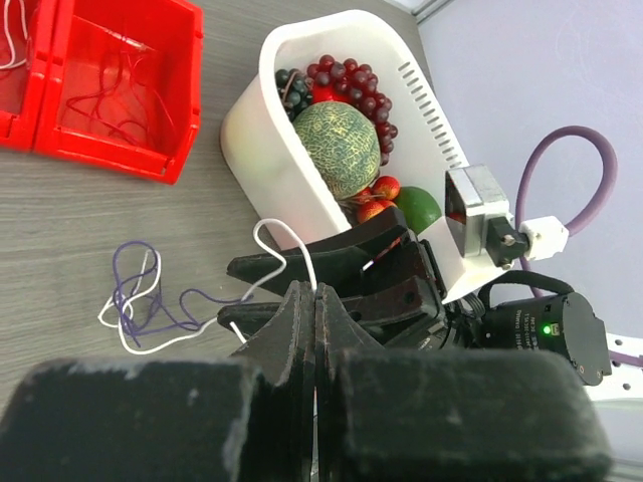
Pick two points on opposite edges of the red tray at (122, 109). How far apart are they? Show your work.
Physical size ≈ 12.0 cm
Opposite edges: (49, 71), (198, 95)
Size in the image = √((198 - 49)² + (95 - 71)²) = 151 px
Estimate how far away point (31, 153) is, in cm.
34.3
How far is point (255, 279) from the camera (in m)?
0.272
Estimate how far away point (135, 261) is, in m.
0.380
